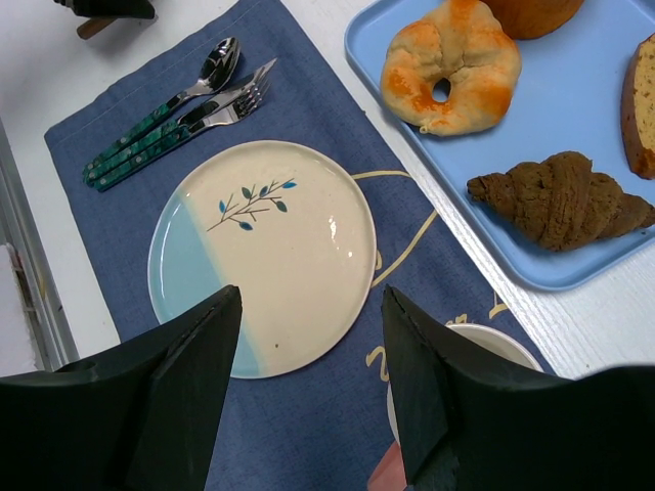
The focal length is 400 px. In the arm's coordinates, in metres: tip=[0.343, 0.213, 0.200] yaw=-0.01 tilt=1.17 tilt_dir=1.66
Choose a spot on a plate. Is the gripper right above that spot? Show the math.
Plate: at (264, 251)
Going straight down, the gripper lands at: (368, 332)
Error right in the image ≈ -0.089 m
Error up in the image ≈ 0.069 m
Image right, in the arm's axes = (cos(yaw), sin(yaw)) = (cos(-0.01), sin(-0.01)) = (1.000, -0.010)
Image up, in the arm's axes = (-sin(yaw), cos(yaw)) = (0.010, 1.000)
Move = error right × image right + error up × image up = -0.089 × (1.000, -0.010) + 0.069 × (0.010, 1.000) = (-0.088, 0.070) m
Goal = tip + move = (0.343, 0.213) + (-0.088, 0.070) = (0.255, 0.283) m
Distance to move = √((-0.088)² + 0.070²) = 0.112 m
Lined up (within 0.02 m)? 0.112 ≥ 0.02, so no
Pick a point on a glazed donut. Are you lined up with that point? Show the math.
Glazed donut: at (450, 63)
Going straight down, the gripper lands at: (368, 332)
Error right in the image ≈ 0.075 m
Error up in the image ≈ 0.204 m
Image right, in the arm's axes = (cos(yaw), sin(yaw)) = (cos(-0.01), sin(-0.01)) = (1.000, -0.010)
Image up, in the arm's axes = (-sin(yaw), cos(yaw)) = (0.010, 1.000)
Move = error right × image right + error up × image up = 0.075 × (1.000, -0.010) + 0.204 × (0.010, 1.000) = (0.077, 0.203) m
Goal = tip + move = (0.343, 0.213) + (0.077, 0.203) = (0.420, 0.416) m
Distance to move = √(0.077² + 0.203²) = 0.217 m
Lined up (within 0.02 m)? 0.217 ≥ 0.02, so no
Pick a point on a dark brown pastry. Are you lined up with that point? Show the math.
Dark brown pastry: at (558, 199)
Going straight down, the gripper lands at: (368, 332)
Error right in the image ≈ 0.133 m
Error up in the image ≈ 0.079 m
Image right, in the arm's axes = (cos(yaw), sin(yaw)) = (cos(-0.01), sin(-0.01)) = (1.000, -0.010)
Image up, in the arm's axes = (-sin(yaw), cos(yaw)) = (0.010, 1.000)
Move = error right × image right + error up × image up = 0.133 × (1.000, -0.010) + 0.079 × (0.010, 1.000) = (0.134, 0.078) m
Goal = tip + move = (0.343, 0.213) + (0.134, 0.078) = (0.477, 0.291) m
Distance to move = √(0.134² + 0.078²) = 0.155 m
Lined up (within 0.02 m)? 0.155 ≥ 0.02, so no
